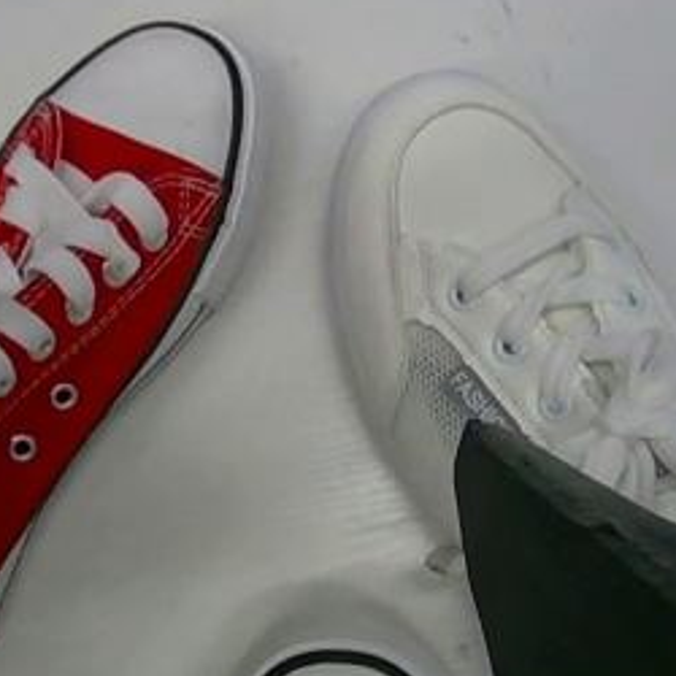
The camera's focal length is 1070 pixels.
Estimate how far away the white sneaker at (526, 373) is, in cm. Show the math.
Real size: about 8.4 cm
Endpoints: (390, 451), (660, 297)
Size in pixels = sqrt((660 - 390)^2 + (451 - 297)^2) = 311 px
Distance = focal length * real size / size in pixels = 1070 * 8.4 / 311 = 28.9 cm
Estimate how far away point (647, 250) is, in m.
0.341
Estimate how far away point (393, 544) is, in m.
0.330
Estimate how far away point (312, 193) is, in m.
0.362
